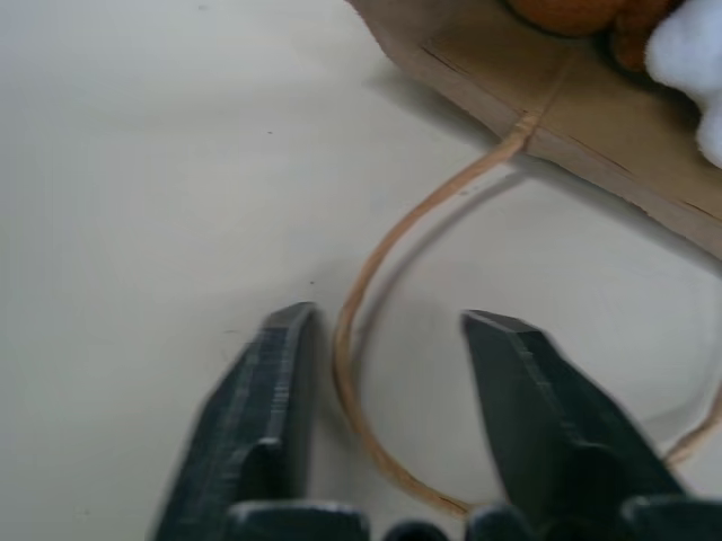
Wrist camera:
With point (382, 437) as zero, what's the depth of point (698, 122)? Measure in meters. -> About 0.042 meters.
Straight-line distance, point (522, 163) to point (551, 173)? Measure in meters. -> About 0.009 meters.
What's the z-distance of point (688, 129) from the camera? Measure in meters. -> About 0.135 meters.
